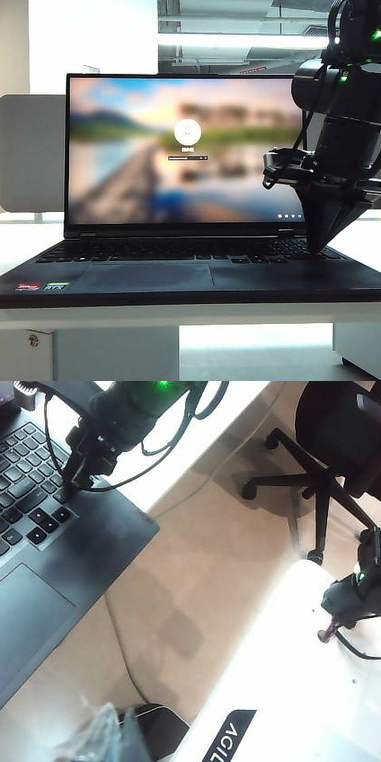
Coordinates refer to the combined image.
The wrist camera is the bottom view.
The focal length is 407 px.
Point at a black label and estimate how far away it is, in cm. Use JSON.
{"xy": [225, 747], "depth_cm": 44.5}
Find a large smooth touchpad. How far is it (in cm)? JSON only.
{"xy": [1, 621], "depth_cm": 39.9}
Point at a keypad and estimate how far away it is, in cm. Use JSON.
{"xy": [46, 494], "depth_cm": 48.5}
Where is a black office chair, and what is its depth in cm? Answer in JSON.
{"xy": [355, 441], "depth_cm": 145.1}
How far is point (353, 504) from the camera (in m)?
1.758
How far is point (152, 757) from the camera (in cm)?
101.7
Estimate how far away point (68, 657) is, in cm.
116.6
